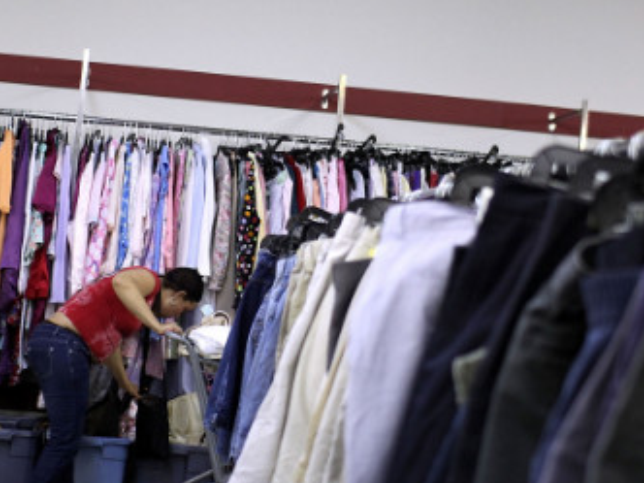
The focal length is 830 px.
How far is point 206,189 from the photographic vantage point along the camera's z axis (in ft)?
16.2

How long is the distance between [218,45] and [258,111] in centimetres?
55

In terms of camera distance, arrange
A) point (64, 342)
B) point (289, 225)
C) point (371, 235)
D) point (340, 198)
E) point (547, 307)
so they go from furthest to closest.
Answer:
point (340, 198)
point (64, 342)
point (289, 225)
point (371, 235)
point (547, 307)

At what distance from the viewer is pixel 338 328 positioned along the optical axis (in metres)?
1.75

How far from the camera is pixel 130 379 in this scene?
4.82 metres

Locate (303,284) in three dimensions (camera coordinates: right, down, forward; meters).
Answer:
(-0.06, 0.12, 2.38)

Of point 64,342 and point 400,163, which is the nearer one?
point 64,342

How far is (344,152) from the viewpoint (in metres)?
5.81

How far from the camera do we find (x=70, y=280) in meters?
4.74

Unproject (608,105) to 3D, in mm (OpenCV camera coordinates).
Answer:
(2132, -1027, 6545)

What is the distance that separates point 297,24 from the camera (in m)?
5.98

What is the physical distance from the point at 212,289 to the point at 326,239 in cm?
271

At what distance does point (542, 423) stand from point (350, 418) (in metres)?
0.43

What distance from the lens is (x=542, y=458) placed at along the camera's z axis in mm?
877

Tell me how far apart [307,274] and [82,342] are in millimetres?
2243

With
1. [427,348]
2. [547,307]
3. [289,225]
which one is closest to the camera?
[547,307]

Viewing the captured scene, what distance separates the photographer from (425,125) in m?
6.20

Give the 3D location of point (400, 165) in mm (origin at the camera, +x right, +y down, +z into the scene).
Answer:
(501, -494, 5489)

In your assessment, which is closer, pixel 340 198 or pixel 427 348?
pixel 427 348

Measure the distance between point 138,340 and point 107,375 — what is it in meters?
0.35

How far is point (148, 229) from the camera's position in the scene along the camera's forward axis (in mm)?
4852

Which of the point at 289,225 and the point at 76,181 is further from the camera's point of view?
the point at 76,181

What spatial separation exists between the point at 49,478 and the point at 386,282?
3.29 meters
